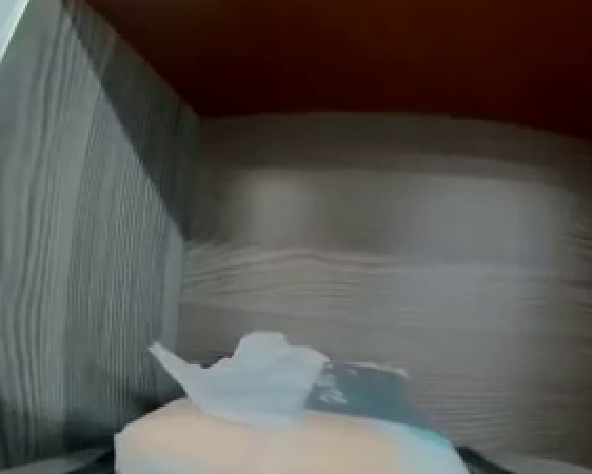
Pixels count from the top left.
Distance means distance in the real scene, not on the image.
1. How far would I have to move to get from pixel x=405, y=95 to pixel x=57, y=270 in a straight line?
Somewhere around 7.7 inches.
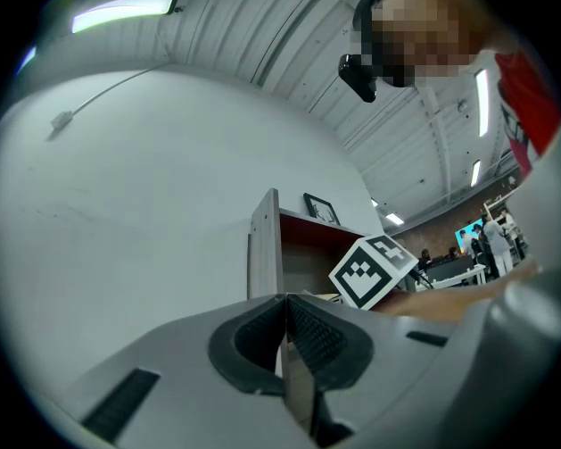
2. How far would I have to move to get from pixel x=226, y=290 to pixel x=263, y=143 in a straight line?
Somewhere around 23.0 inches.
